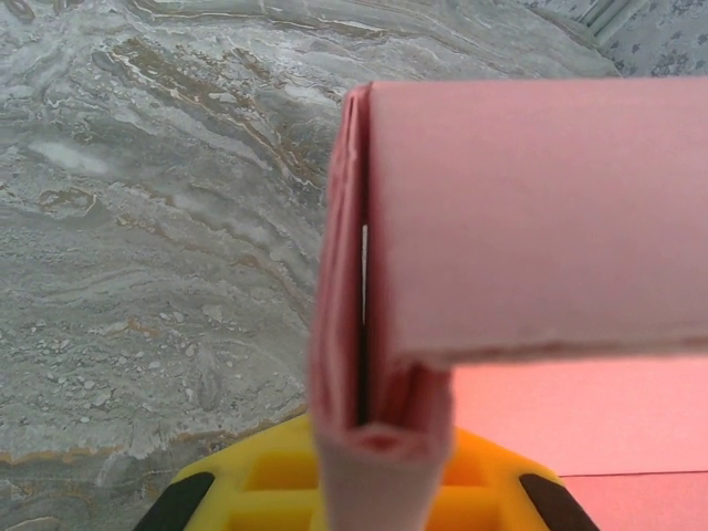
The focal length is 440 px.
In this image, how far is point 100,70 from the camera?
0.787 ft

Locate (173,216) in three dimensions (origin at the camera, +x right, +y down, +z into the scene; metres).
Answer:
(-0.095, -0.025, 0.220)

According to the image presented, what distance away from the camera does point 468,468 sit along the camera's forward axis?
6.7 centimetres

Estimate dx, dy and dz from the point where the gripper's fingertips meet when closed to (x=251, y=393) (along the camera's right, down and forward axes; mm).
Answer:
(-51, 23, 105)

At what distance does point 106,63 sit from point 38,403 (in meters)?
0.187

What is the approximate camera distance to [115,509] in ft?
0.520

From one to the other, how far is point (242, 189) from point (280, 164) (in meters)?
0.033

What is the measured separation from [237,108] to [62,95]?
0.092m

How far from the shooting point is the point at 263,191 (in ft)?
0.826

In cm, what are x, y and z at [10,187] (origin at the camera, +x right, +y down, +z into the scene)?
(-15.6, -3.5, 19.2)

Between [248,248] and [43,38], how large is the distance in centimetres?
16.1

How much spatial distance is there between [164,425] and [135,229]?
3.67 inches

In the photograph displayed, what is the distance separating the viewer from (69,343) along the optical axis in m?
0.175

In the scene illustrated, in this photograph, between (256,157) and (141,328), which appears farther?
(256,157)

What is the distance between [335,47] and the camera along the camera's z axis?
0.345 m

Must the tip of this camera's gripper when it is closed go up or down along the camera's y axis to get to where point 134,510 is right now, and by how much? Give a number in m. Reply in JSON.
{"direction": "down", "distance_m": 0.056}

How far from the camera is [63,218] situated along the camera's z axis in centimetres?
19.6

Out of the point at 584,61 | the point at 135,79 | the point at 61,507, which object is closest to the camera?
the point at 61,507

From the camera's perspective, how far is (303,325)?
22.5 centimetres

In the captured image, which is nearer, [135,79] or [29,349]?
[29,349]

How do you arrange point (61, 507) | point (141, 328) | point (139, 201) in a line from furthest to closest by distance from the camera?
point (139, 201)
point (141, 328)
point (61, 507)

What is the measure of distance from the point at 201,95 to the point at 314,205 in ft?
0.316

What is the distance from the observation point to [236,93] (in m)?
0.276

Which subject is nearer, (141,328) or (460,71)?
(141,328)

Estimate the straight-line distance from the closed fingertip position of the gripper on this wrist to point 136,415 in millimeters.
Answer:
126

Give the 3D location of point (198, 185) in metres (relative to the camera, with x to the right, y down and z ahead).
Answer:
(-0.087, -0.044, 0.235)

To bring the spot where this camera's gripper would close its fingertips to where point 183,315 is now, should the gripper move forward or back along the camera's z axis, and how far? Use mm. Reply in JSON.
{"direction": "forward", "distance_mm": 107}
